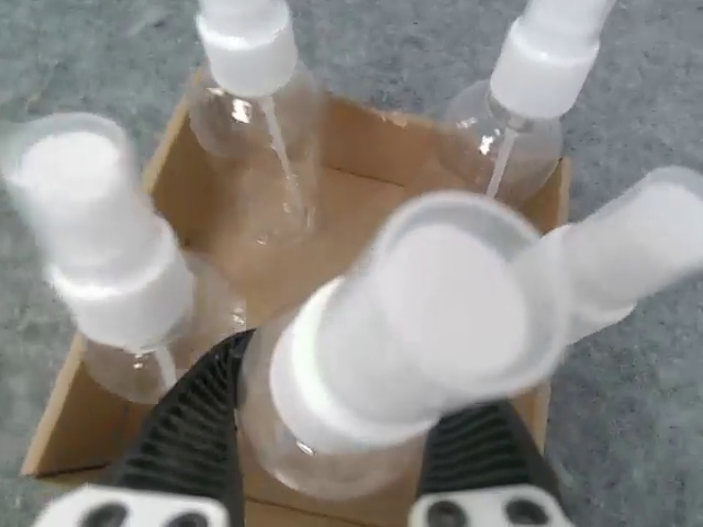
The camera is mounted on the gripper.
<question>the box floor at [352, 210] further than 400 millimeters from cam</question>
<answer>No</answer>
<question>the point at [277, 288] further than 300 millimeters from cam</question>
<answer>No</answer>
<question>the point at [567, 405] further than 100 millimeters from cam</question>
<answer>Yes</answer>
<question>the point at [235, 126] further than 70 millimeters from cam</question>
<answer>Yes</answer>
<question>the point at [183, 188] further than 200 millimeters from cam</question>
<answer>Yes</answer>
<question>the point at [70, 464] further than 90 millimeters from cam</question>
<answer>Yes</answer>
